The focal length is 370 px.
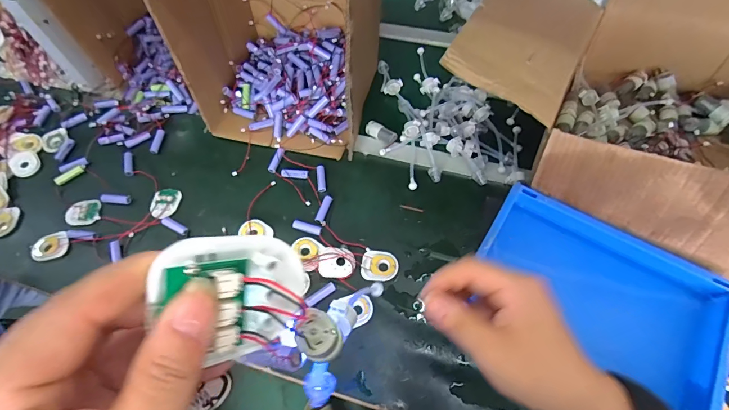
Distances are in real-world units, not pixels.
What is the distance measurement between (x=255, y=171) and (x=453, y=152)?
38.1cm

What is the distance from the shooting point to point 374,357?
0.545 meters

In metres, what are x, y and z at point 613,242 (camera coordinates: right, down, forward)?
(0.360, 0.054, 0.539)

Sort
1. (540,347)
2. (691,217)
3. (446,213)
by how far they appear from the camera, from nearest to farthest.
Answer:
(540,347) → (691,217) → (446,213)

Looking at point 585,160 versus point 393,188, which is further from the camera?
point 393,188

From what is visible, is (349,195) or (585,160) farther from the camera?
(349,195)

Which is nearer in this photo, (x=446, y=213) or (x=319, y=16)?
(x=446, y=213)

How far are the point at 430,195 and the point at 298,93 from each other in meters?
0.316

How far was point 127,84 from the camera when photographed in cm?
81.6

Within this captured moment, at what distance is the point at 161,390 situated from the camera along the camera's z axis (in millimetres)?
107

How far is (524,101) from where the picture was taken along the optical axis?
53.9cm

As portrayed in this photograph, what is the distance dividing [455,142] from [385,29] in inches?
18.78

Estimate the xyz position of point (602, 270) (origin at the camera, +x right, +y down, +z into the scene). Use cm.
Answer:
(34.6, 9.5, 54.4)

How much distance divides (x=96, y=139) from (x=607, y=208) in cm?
94.4

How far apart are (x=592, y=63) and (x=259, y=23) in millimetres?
863

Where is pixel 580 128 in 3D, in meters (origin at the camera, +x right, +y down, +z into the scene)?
(0.406, -0.143, 0.701)

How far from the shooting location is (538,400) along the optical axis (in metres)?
0.207

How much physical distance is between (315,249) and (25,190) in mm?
601

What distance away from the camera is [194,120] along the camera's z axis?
79.1 cm

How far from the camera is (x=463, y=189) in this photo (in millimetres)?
681

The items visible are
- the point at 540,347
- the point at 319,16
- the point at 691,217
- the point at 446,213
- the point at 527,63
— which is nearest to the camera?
the point at 540,347

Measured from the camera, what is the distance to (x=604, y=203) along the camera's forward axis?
0.539m

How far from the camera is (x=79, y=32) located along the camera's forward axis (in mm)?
717
